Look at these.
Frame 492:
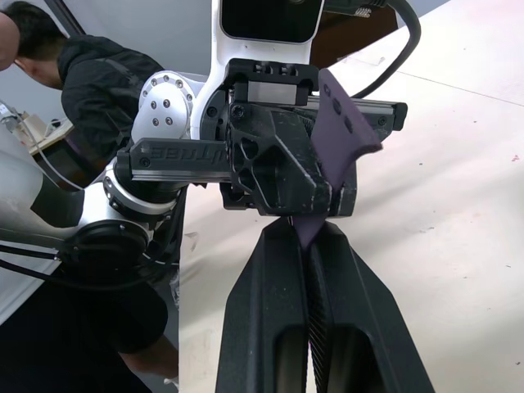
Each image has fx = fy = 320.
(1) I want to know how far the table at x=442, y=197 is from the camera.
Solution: approx. 271 mm
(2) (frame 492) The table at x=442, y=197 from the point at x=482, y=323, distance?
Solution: approx. 115 mm
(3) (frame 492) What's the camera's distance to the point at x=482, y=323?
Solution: approx. 186 mm
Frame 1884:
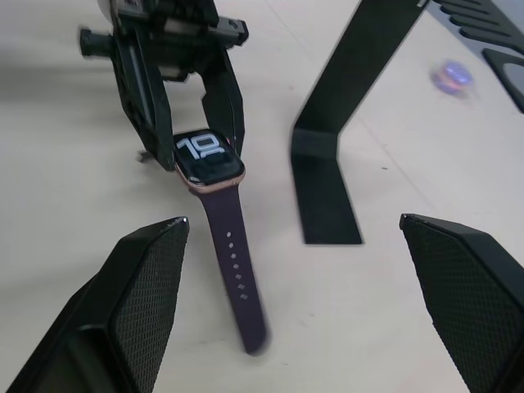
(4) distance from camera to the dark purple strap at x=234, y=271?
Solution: approx. 170 mm
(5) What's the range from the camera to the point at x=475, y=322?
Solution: approx. 69 mm
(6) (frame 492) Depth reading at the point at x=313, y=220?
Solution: approx. 74 mm
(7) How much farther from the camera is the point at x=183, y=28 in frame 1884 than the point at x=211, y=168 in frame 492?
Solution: 45 mm
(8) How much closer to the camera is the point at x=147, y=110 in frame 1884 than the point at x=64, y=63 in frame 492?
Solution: 797 mm
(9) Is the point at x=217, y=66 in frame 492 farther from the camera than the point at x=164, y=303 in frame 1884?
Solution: yes
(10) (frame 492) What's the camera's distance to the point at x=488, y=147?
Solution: approx. 291 mm
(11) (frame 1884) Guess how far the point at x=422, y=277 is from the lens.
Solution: approx. 94 mm
